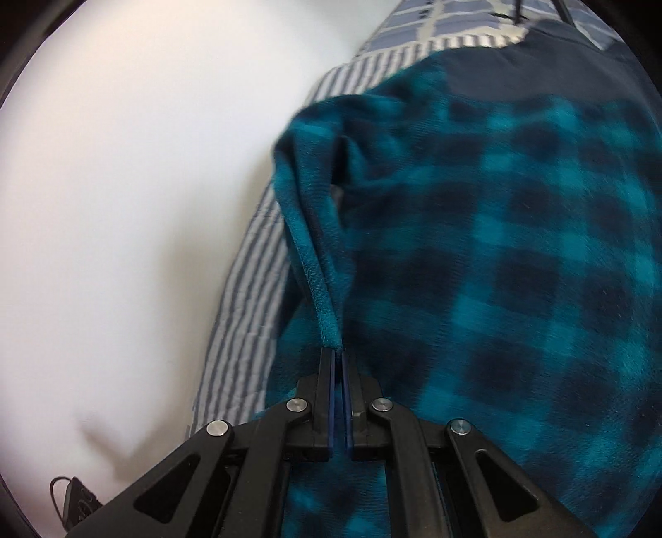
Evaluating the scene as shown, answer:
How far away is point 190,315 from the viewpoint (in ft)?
1.248

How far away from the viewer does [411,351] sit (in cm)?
17.4

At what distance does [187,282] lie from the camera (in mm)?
365

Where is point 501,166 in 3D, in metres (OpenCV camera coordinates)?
(0.143, -0.099, 0.164)

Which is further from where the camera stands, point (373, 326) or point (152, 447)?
point (152, 447)

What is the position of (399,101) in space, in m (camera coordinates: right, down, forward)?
(0.080, -0.216, 0.239)

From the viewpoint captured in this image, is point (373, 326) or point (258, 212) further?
point (258, 212)

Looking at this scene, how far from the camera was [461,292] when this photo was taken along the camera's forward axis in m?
0.165

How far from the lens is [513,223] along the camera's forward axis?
0.152 meters

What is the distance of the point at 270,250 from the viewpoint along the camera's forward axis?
0.328 meters

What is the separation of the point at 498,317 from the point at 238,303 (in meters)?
0.315

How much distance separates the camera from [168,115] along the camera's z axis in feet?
0.836

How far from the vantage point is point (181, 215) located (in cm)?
32.9

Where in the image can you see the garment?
(319, 290)

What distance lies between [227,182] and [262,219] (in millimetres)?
96

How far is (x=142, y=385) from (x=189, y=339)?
0.429 feet

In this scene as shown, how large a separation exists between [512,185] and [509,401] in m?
0.162

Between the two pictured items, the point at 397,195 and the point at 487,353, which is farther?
the point at 397,195
